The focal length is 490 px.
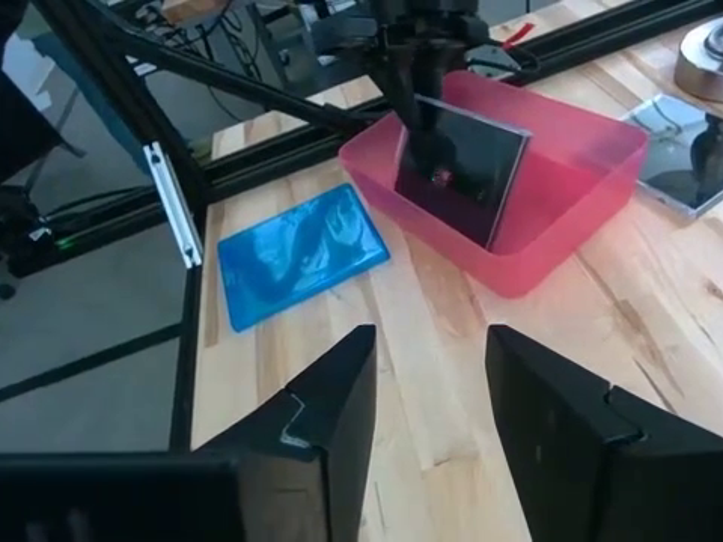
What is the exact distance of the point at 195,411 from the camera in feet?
1.48

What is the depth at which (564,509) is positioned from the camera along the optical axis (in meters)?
0.07

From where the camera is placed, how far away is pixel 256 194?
0.65 meters

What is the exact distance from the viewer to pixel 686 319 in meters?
0.35

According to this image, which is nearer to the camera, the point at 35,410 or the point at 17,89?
the point at 35,410

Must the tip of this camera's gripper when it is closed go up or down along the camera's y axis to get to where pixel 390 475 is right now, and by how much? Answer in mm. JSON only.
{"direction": "down", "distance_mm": 130}

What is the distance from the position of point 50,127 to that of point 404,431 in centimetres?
350.6

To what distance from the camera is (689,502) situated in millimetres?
45

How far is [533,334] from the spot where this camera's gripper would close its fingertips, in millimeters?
309

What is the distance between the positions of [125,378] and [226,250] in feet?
4.50

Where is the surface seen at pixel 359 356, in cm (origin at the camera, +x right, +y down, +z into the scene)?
(0.0, 1.5, 8.7)

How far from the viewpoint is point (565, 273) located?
0.42 m

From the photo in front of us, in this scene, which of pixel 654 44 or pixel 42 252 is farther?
pixel 42 252

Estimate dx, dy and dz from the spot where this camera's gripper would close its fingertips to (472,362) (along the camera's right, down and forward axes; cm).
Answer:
(7.2, 5.6, 28.4)

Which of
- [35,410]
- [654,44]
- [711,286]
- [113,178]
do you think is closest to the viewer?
[711,286]

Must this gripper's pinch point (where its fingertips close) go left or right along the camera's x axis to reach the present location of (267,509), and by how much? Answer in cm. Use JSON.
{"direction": "left", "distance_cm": 2.5}

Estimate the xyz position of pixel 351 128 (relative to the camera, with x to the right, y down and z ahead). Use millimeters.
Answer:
(-12, -181, 625)

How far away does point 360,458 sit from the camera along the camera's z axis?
3.30 inches

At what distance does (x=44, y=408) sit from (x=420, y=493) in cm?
183.4

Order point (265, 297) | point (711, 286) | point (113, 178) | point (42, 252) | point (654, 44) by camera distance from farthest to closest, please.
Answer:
1. point (113, 178)
2. point (42, 252)
3. point (654, 44)
4. point (265, 297)
5. point (711, 286)

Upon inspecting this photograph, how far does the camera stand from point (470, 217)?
0.43 m

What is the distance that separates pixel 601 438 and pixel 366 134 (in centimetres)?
50.0

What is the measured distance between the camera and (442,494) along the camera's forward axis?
335 millimetres

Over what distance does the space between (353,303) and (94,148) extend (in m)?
3.15

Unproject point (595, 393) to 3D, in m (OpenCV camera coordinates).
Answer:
(0.035, 0.018, 0.070)

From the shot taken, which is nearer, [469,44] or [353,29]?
[353,29]

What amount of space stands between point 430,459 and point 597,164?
1.088ft
